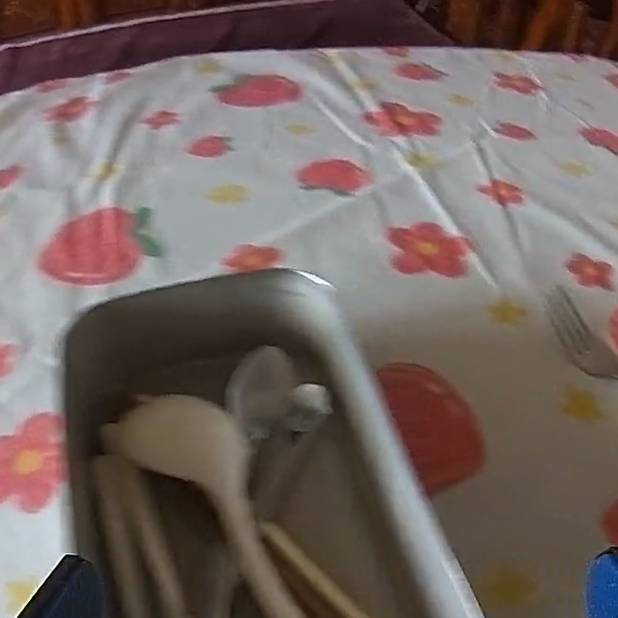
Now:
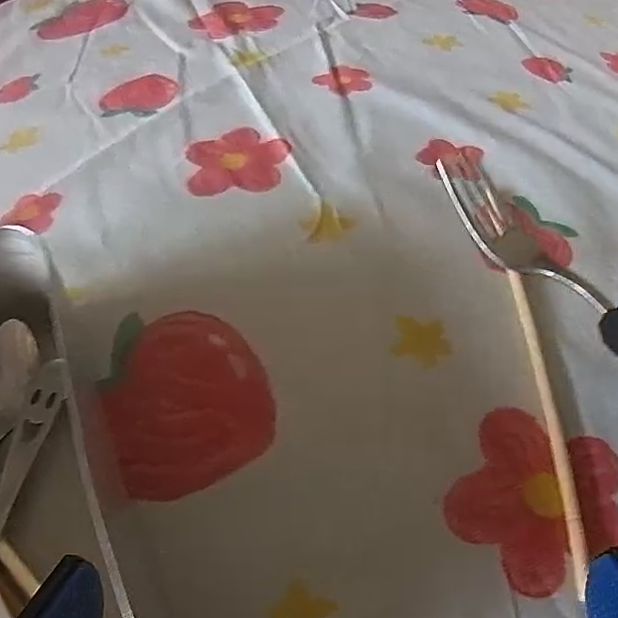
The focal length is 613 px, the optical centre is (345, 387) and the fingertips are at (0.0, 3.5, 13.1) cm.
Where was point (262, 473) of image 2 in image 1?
[477, 488]
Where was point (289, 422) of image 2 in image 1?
[495, 453]
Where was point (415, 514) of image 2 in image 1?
[584, 525]
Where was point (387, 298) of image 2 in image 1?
[555, 372]
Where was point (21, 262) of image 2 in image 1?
[297, 301]
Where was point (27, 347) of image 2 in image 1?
[287, 369]
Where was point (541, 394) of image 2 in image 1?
out of view
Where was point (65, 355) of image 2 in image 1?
[355, 380]
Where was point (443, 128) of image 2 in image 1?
[582, 244]
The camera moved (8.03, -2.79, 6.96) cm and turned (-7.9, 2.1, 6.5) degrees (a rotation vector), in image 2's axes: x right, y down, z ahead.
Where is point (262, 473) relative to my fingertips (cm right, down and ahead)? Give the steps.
Match in image 1: (477, 488)
Lens distortion: small
Corrected for the turn = (477, 488) rotated by (7.9, -2.1, -6.5) degrees = (458, 388)
Disparity in x = 458 − 262 = 196 px
Pixels from centre = 458 − 345 = 113 px
Depth = (focal length × move right − pixels from centre × move ahead) ÷ disparity = (613 × 8.03 − 113 × 6.96) ÷ 196 = (4922.39 − 786.48) ÷ 196 = 4135.91 ÷ 196 = 21.1 cm
Right of the camera = (x − centre x) × depth ÷ focal length = (262 − 345) × 21.1 ÷ 613 = -2.9 cm
Down from the camera = (y − centre y) × depth ÷ focal length = (473 − 387) × 21.1 ÷ 613 = 3.0 cm
From the fingertips = (right, down, depth) − fingertips = (-2.9, 3.0, 21.1) − (0.0, 3.5, 13.1) = (-2.9, -0.5, 8.0) cm
Between the fingers? no
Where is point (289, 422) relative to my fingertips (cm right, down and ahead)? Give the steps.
Match in image 1: (495, 453)
Lens distortion: small
Corrected for the turn = (495, 453) rotated by (7.9, -2.1, -6.5) degrees = (473, 352)
Disparity in x = 473 − 289 = 184 px
Pixels from centre = 473 − 345 = 128 px
Depth = (focal length × move right − pixels from centre × move ahead) ÷ disparity = (613 × 8.03 − 128 × 6.96) ÷ 184 = (4922.39 − 890.88) ÷ 184 = 4031.51 ÷ 184 = 21.9 cm
Right of the camera = (x − centre x) × depth ÷ focal length = (289 − 345) × 21.9 ÷ 613 = -2.0 cm
Down from the camera = (y − centre y) × depth ÷ focal length = (422 − 387) × 21.9 ÷ 613 = 1.3 cm
From the fingertips = (right, down, depth) − fingertips = (-2.0, 1.3, 21.9) − (0.0, 3.5, 13.1) = (-2.0, -2.2, 8.8) cm
Between the fingers? no
